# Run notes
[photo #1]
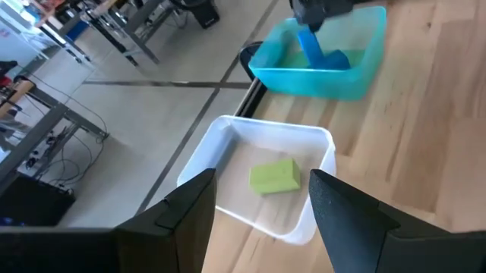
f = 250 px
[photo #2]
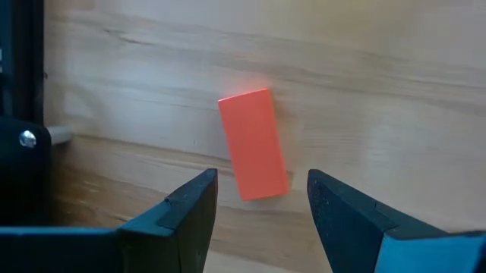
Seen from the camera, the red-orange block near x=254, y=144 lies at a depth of 13.8 cm.
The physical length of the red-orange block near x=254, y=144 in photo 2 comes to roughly 6.1 cm.
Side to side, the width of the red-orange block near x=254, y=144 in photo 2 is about 2.9 cm.
